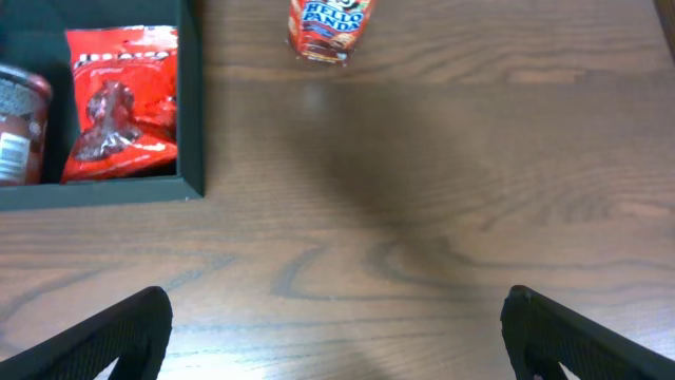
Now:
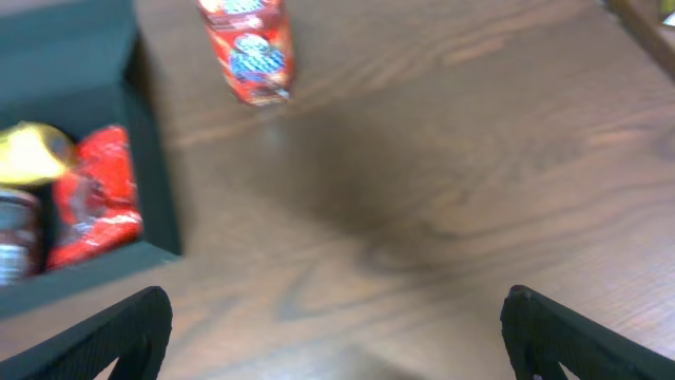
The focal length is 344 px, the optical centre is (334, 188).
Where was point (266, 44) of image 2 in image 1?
[352, 0]
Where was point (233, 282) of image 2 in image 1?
[237, 241]
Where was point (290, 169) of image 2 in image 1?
[326, 140]
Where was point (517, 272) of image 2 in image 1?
hidden
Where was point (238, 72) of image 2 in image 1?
[307, 18]
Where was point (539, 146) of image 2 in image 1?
[574, 196]
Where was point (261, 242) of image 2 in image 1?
[276, 207]
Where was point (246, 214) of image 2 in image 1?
[267, 174]
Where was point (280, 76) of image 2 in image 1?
[347, 37]
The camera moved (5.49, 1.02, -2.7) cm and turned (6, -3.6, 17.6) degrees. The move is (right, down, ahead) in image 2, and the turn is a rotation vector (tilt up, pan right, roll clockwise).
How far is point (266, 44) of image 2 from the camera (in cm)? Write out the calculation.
In image 1: (352, 0)
Lens distortion: small
Without the rotation = (352, 0) rotated by (-6, 3.6, -17.6) degrees = (322, 44)
Parallax in x = 322 − 266 = 56 px
Pixels from centre = 322 − 334 = -12 px
Depth = (focal length × move right − pixels from centre × move ahead) ÷ parallax = (344 × 5.49 − (-12) × (-2.7)) ÷ 56 = (1888.56 − 32.4) ÷ 56 = 1856.16 ÷ 56 = 33.1 cm
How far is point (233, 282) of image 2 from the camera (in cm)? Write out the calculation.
In image 1: (237, 241)
Lens distortion: small
Without the rotation = (237, 241) rotated by (-6, 3.6, -17.6) degrees = (284, 301)
Parallax in x = 284 − 233 = 51 px
Pixels from centre = 284 − 334 = -50 px
Depth = (focal length × move right − pixels from centre × move ahead) ÷ parallax = (344 × 5.49 − (-50) × (-2.7)) ÷ 51 = (1888.56 − 135) ÷ 51 = 1753.56 ÷ 51 = 34.4 cm
